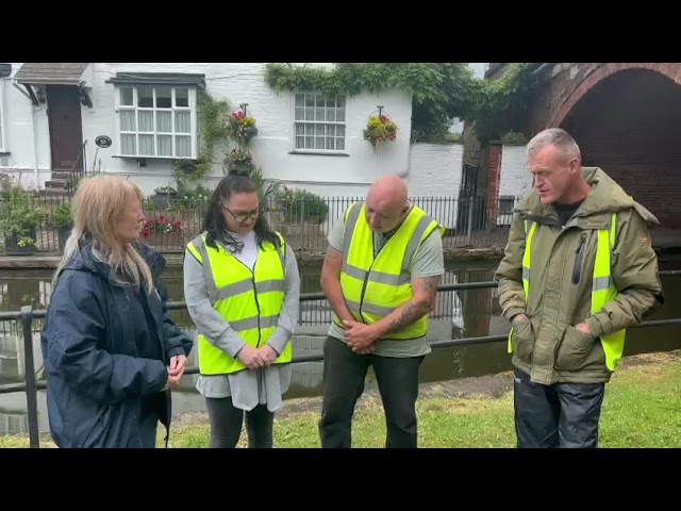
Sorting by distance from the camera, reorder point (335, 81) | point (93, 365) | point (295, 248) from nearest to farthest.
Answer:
1. point (93, 365)
2. point (295, 248)
3. point (335, 81)

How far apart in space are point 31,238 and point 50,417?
1173 cm

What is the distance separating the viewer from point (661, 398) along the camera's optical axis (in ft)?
14.1

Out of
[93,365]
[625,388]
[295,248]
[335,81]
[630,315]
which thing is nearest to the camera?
[93,365]

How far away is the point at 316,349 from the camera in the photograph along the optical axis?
24.4ft

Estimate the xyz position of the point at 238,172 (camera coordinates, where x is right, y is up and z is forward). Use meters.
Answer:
(-0.50, 0.40, 2.95)

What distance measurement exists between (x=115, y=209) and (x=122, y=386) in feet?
2.13

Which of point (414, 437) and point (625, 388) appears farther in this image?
point (625, 388)

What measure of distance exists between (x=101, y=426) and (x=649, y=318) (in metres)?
9.16

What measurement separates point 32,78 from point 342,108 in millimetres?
8443

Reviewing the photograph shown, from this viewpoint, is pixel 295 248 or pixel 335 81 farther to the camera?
pixel 335 81

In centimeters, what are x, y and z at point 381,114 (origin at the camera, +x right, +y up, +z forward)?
(116, 401, 1709)

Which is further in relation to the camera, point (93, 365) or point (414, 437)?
point (414, 437)

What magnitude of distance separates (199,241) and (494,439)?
219cm

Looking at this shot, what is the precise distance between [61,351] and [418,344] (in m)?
1.66

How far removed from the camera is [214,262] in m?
2.76

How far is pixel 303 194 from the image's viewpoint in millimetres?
16516

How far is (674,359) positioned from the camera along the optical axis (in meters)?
5.58

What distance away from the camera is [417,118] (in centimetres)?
1781

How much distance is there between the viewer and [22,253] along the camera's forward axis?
12.4 m

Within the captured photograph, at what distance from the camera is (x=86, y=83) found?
55.2 feet

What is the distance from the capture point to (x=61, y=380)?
2133 mm

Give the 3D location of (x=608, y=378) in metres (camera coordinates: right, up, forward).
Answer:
(1.18, -0.54, 2.66)
